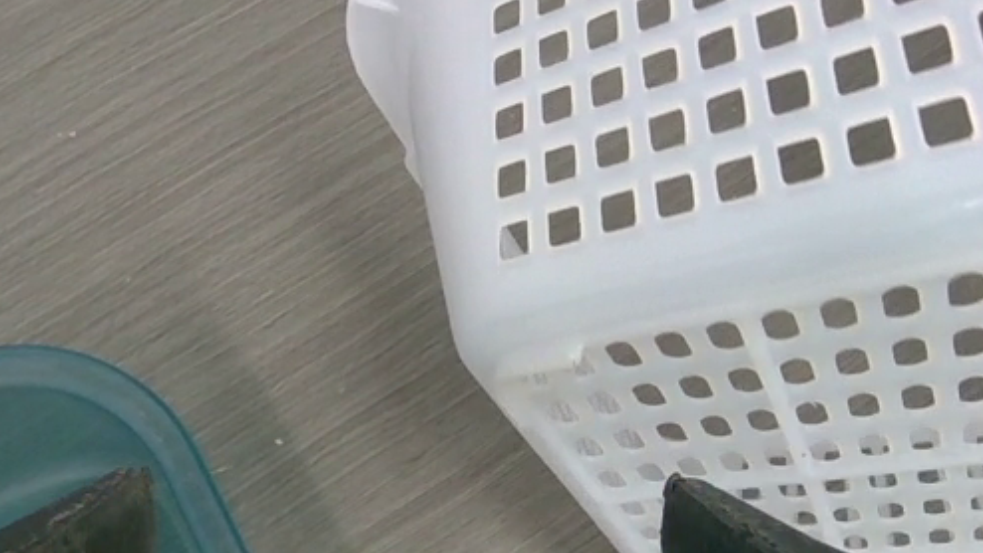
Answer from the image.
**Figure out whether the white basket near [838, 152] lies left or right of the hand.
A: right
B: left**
A: right

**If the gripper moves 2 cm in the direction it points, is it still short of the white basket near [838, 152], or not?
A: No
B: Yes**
B: Yes

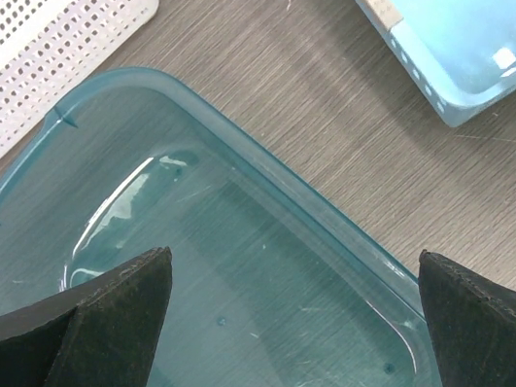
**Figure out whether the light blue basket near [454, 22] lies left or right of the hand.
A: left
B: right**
B: right

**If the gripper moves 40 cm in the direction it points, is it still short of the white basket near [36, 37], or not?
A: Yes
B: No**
B: No

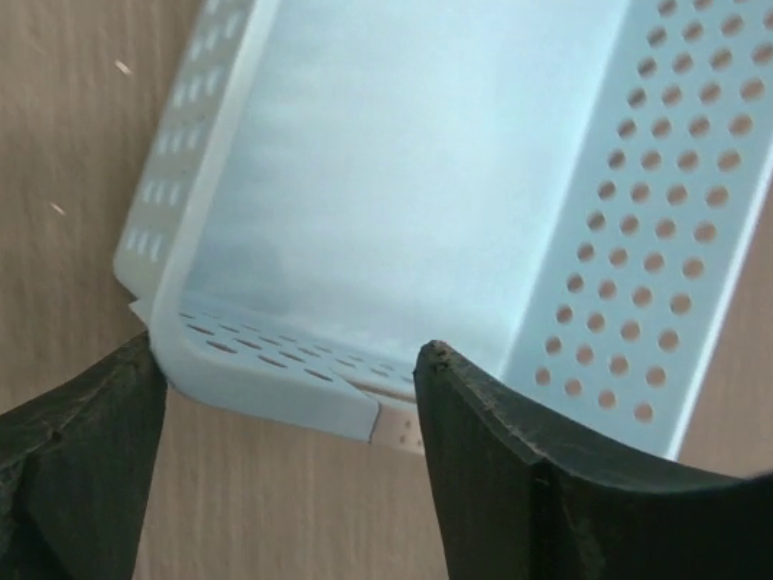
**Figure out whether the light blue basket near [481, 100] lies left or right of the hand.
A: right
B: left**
A: right

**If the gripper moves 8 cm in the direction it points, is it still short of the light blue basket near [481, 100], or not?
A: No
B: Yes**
B: Yes

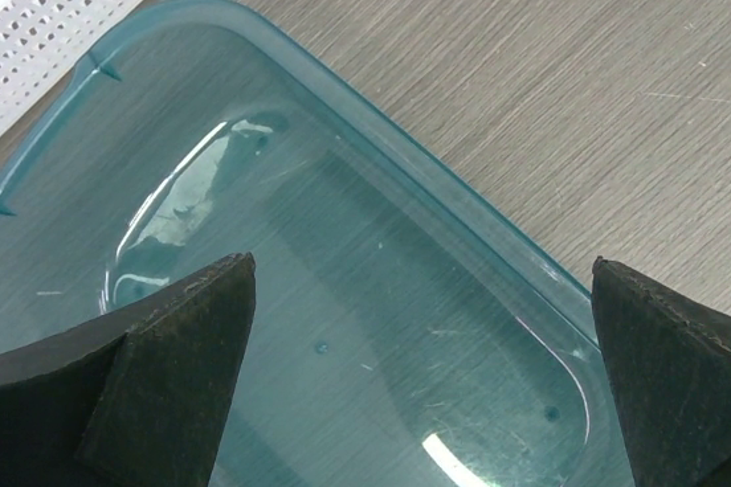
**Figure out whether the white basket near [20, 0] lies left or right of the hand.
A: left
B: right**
A: left

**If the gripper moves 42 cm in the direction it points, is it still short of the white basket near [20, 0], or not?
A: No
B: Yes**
A: No

